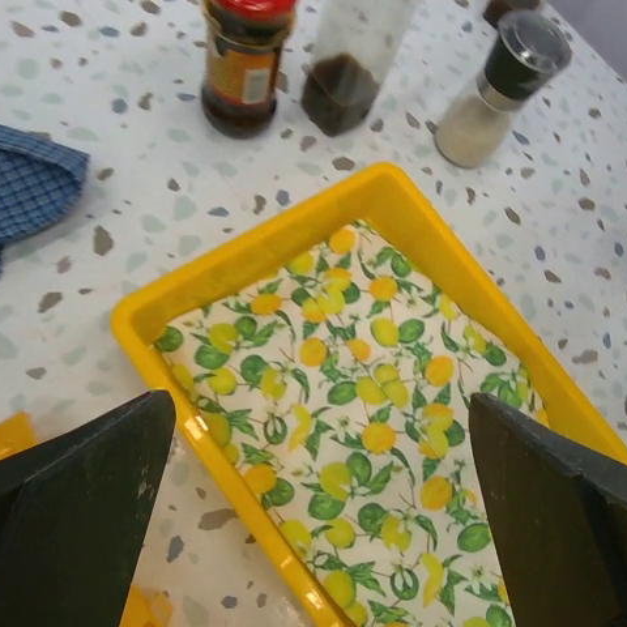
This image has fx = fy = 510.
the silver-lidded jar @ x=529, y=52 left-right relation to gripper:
Right
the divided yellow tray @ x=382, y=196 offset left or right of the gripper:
38 millimeters to the right
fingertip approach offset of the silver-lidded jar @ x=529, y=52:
331 millimeters
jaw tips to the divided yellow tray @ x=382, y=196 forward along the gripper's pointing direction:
269 millimeters
